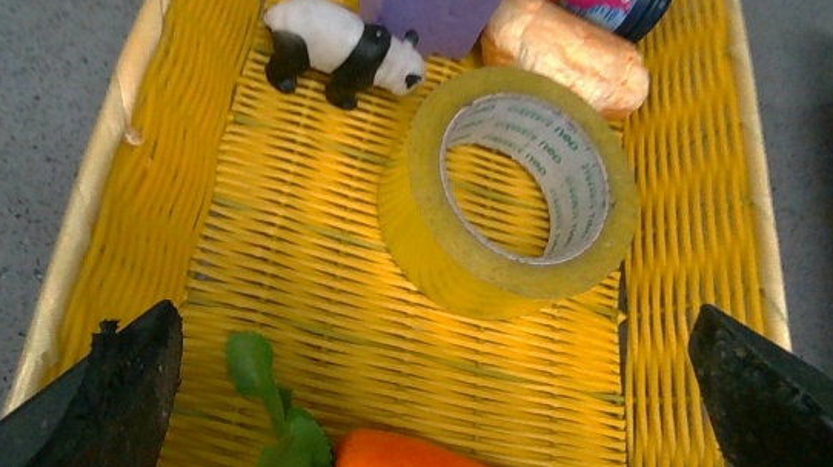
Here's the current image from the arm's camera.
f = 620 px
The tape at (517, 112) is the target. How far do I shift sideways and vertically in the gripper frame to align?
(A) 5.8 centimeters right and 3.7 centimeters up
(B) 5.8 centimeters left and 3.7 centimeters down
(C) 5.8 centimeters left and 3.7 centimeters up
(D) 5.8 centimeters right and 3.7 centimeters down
D
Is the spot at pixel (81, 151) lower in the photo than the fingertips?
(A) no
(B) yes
A
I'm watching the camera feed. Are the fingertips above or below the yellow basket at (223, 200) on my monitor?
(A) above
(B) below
B
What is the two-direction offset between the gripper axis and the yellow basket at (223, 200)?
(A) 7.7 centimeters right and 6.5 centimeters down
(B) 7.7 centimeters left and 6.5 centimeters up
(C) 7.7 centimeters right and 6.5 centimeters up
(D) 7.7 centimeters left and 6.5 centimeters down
D
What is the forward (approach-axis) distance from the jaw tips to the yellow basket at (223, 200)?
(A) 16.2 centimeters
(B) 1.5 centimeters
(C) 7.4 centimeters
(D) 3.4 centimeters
A
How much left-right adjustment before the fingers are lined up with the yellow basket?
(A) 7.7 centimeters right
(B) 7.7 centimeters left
B
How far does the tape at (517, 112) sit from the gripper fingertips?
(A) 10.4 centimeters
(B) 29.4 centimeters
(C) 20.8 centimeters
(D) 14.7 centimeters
C
